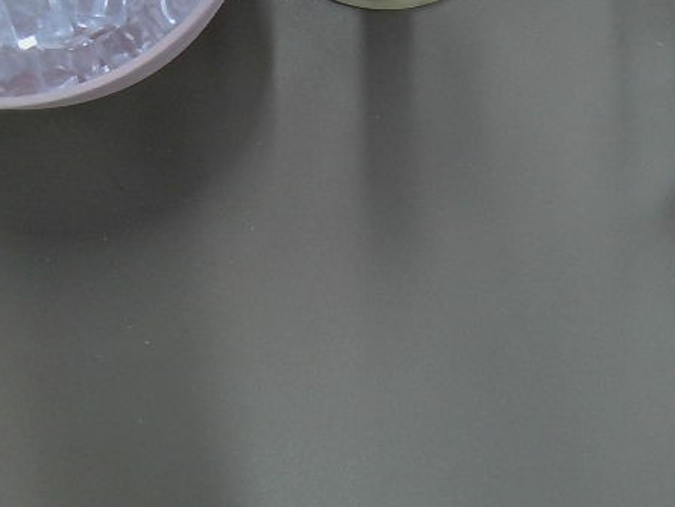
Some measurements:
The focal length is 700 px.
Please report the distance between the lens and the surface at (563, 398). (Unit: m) 0.358m
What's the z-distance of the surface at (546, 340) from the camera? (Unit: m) 0.358m
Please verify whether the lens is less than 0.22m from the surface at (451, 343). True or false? false
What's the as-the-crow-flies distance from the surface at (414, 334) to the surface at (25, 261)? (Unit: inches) 7.7in
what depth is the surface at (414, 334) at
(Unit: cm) 35.3cm
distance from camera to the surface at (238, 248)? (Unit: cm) 34.8cm
